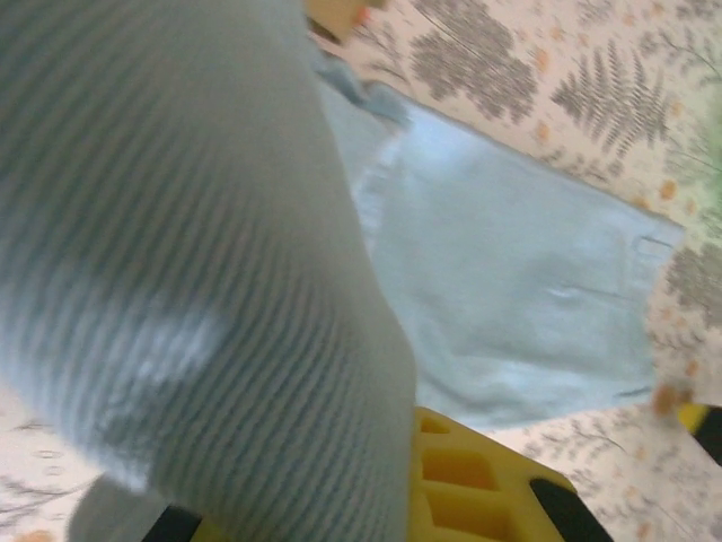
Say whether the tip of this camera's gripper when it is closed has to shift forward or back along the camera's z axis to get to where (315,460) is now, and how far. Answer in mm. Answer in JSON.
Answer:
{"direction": "back", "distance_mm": 39}

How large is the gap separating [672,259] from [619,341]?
0.112 meters

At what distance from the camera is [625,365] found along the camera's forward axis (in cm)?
46.2

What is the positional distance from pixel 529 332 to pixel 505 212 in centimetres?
11.4

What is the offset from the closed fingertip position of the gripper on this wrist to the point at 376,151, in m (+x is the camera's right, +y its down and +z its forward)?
(0.006, -0.119, 0.218)

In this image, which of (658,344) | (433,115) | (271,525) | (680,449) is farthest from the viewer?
(680,449)

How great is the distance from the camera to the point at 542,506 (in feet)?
0.186

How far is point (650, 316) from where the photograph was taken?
0.470 metres

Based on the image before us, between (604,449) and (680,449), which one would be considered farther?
(680,449)

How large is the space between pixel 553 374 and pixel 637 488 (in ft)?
0.725

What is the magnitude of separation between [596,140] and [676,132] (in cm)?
11.6

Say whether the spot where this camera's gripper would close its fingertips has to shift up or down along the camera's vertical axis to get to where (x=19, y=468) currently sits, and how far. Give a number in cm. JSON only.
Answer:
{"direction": "down", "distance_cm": 8.0}

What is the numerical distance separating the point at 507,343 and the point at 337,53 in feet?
0.899

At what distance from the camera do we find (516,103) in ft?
1.178

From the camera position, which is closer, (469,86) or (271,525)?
(271,525)

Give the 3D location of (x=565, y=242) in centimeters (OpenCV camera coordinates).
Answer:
(18.5, -2.7, 40.3)

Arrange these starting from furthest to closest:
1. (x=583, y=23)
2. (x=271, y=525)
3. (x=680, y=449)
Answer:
1. (x=680, y=449)
2. (x=583, y=23)
3. (x=271, y=525)

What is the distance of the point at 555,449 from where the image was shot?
439mm

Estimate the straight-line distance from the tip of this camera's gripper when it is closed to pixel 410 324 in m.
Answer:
0.256

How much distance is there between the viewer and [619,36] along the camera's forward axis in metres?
0.395

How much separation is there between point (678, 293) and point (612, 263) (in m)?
0.121

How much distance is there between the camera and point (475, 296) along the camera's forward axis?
0.370 meters

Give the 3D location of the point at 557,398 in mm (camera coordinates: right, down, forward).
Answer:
(189, 124, 429)

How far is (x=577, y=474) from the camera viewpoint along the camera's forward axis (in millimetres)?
457

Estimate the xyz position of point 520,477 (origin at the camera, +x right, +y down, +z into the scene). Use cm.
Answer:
(2.3, 3.0, 6.3)

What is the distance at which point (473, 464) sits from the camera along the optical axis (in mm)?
71

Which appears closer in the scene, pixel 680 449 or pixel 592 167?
pixel 592 167
